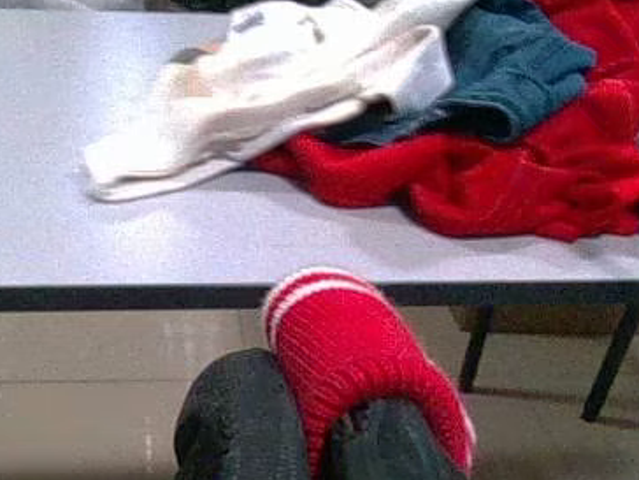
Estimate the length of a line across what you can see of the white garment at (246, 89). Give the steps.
Physical span ≈ 26.8 cm
Endpoints: (87, 148), (464, 10)
Span in pixels = √((464 - 87)² + (148 - 10)²) = 401 px
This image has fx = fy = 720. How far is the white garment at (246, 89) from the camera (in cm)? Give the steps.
Distance from the camera = focal length × physical span / span in pixels = 720 × 26.8 / 401 = 48.1 cm
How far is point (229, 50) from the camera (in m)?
0.467
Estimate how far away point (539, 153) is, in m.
0.398
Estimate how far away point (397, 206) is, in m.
0.422
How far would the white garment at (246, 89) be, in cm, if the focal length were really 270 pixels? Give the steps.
Distance from the camera = focal length × physical span / span in pixels = 270 × 26.8 / 401 = 18.0 cm
